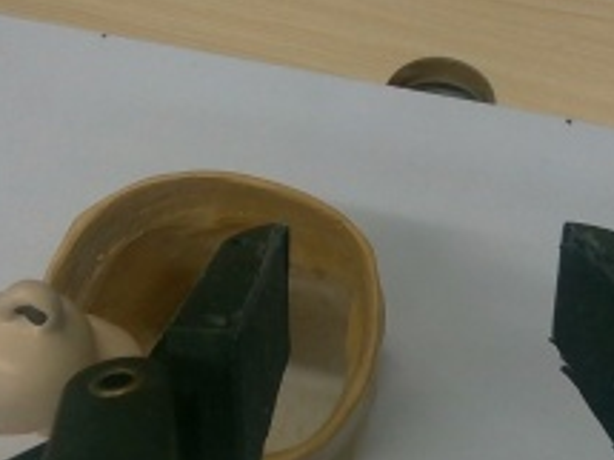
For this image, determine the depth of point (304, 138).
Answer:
approximately 0.237m
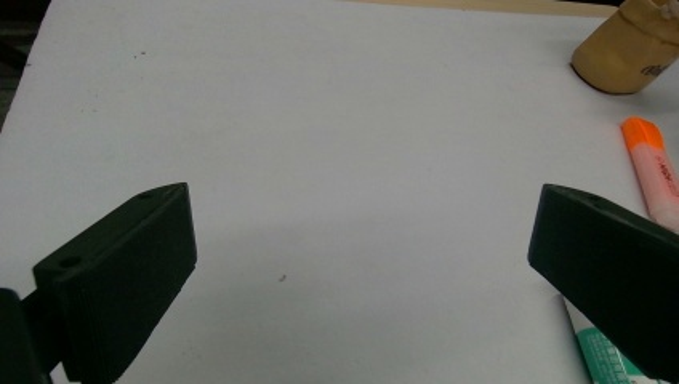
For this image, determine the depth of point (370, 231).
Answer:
approximately 0.194m
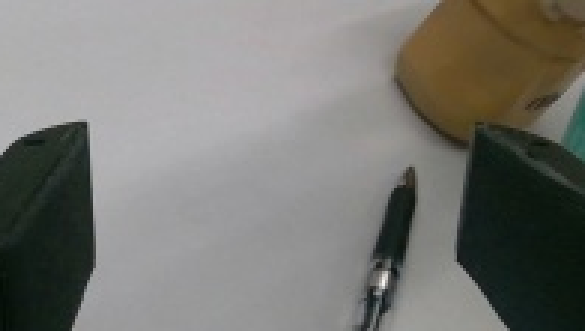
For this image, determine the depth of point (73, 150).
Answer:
approximately 0.096m
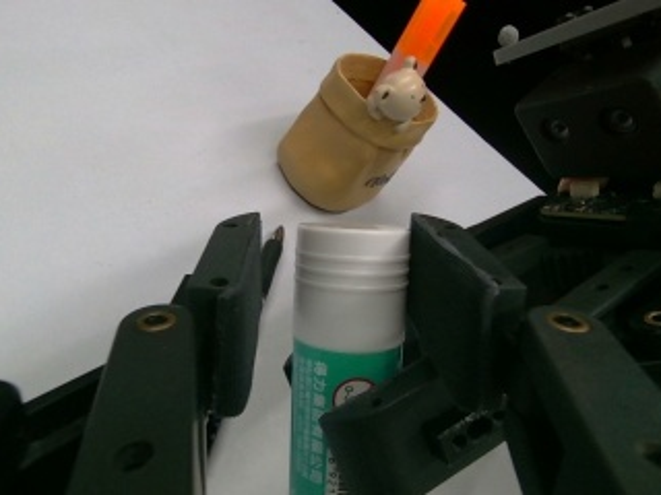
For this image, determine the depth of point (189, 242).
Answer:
approximately 0.229m
